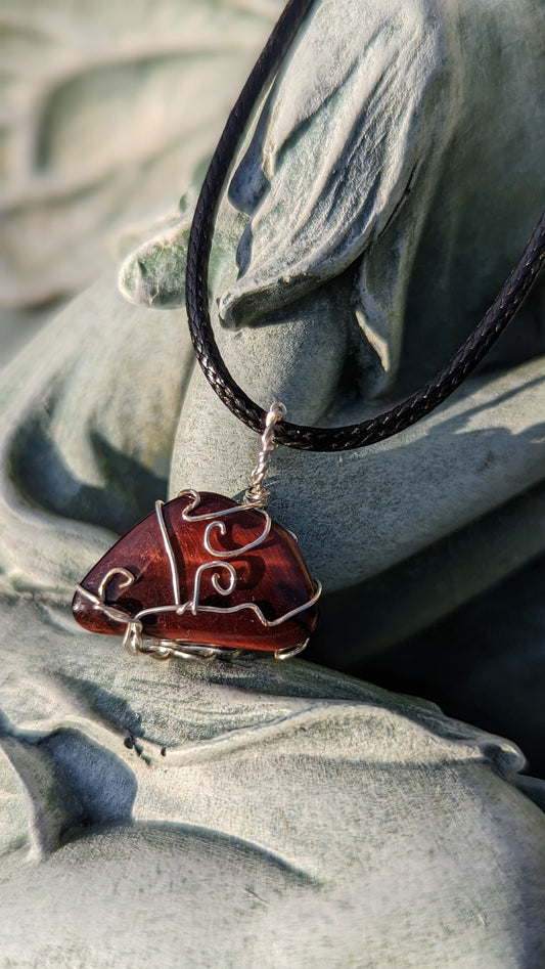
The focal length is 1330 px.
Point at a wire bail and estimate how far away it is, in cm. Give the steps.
Position in the image: (264, 458)
Edges: (253, 507), (277, 400)
Span in pixels = √((277 − 253)² + (507 − 400)²) = 110 px
Actual span ≈ 1.1 cm
Distance = focal length × actual span / span in pixels = 1330 × 1.1 / 110 = 13.3 cm
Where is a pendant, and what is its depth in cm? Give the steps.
Position in the image: (203, 579)
Edges: (73, 604), (302, 561)
Span in pixels = √((302 − 73)² + (604 − 561)²) = 233 px
Actual span ≈ 2.2 cm
Distance = focal length × actual span / span in pixels = 1330 × 2.2 / 233 = 12.6 cm
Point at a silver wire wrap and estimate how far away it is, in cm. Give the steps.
Position in the image: (219, 564)
Edges: (135, 654), (284, 408)
Span in pixels = √((284 − 135)² + (654 − 408)²) = 288 px
Actual span ≈ 2.7 cm
Distance = focal length × actual span / span in pixels = 1330 × 2.7 / 288 = 12.5 cm
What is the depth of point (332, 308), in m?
0.132
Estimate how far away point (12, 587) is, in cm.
14.3
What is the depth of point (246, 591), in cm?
12.5
